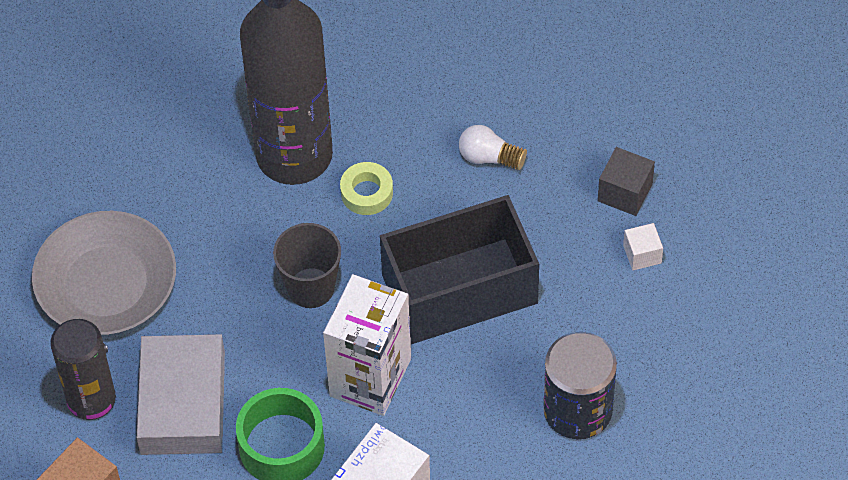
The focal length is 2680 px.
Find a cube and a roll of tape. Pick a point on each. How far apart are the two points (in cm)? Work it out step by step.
Cube: pixel (643, 246), depth ≈ 292.9 cm
Roll of tape: pixel (276, 407), depth ≈ 285.2 cm
Difference in the image plane ≈ 43.2 cm
Depth difference = 292.9 - 285.2 = 7.7 cm
Straight-line distance = √(difference in the image plane² + depth difference²) = √(43.2² + 7.7²) = 43.9 cm
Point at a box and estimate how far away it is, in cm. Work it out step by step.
Pixel: (181, 394)
Opposite edges: (181, 335), (181, 453)
Apparent span = 453 - 335 = 118 px
True span ≈ 12.9 cm
Distance = focal length · true span / apparent span = 2680 · 12.9 / 118 = 293.0 cm
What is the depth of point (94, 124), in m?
3.067
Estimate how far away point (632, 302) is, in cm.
293.2
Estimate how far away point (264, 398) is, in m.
2.827
